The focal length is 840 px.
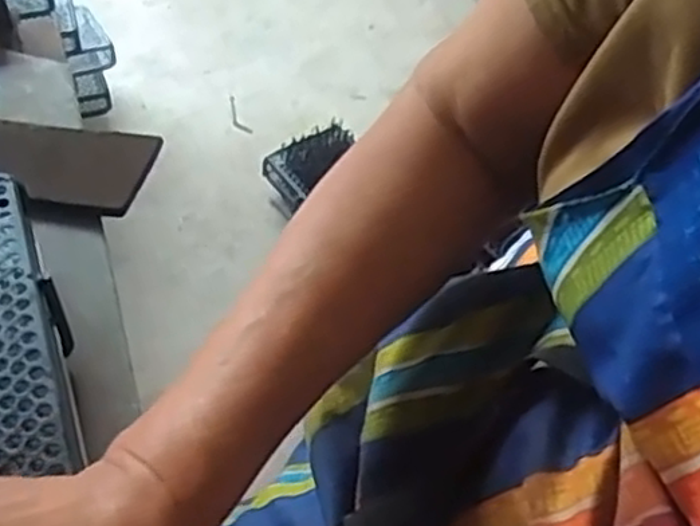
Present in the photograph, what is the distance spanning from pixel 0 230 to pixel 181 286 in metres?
0.695

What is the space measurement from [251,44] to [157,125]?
0.906ft

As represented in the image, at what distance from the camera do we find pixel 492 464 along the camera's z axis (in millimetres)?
353

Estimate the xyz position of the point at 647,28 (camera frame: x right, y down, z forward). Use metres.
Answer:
(0.089, -0.070, 0.258)

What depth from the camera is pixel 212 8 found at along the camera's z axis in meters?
1.594

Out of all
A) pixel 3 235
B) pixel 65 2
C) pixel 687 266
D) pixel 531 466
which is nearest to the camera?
pixel 687 266

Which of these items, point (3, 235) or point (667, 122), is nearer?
point (667, 122)

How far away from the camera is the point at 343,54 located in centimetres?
158.7

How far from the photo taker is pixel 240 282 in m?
1.244

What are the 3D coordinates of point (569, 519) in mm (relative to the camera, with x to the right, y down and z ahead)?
(77, 91, 308)

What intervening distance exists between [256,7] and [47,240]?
1.122m

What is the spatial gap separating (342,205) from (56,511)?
16.8 cm

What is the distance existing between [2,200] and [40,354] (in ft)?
0.394

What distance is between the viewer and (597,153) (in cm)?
30.7

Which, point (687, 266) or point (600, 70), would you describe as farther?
point (600, 70)

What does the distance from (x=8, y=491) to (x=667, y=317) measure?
0.758 ft

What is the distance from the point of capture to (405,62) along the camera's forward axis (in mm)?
1602

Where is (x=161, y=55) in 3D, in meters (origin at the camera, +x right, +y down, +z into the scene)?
(-0.344, -0.379, 1.514)

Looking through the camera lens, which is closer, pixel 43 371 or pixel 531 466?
pixel 531 466

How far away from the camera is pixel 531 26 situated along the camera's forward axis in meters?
0.317

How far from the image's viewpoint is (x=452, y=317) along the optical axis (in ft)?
1.372

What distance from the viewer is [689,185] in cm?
24.5

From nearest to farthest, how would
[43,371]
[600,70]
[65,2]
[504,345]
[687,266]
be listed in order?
1. [687,266]
2. [600,70]
3. [504,345]
4. [43,371]
5. [65,2]
